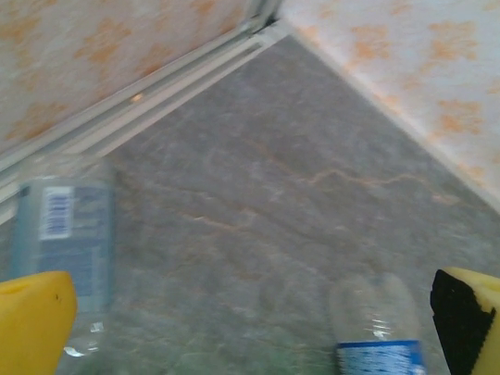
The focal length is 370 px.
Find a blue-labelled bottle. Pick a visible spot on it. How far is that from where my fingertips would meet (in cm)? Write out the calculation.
Where the fingertips would meet: at (250, 288), depth: about 9.4 cm
Blue-labelled bottle: at (379, 333), depth: about 24.9 cm
Ahead = object depth - fingertip depth = 24.9 - 9.4 = 15.5 cm
Right of the fingertips: about 9.1 cm
Down from the fingertips: about 8.9 cm
Distance = sqrt(ahead^2 + right^2 + down^2) = sqrt(15.5^2 + 9.1^2 + 8.9^2) = 20.1 cm
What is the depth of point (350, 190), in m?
0.375
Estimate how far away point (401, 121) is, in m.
0.476
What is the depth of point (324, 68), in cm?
46.6
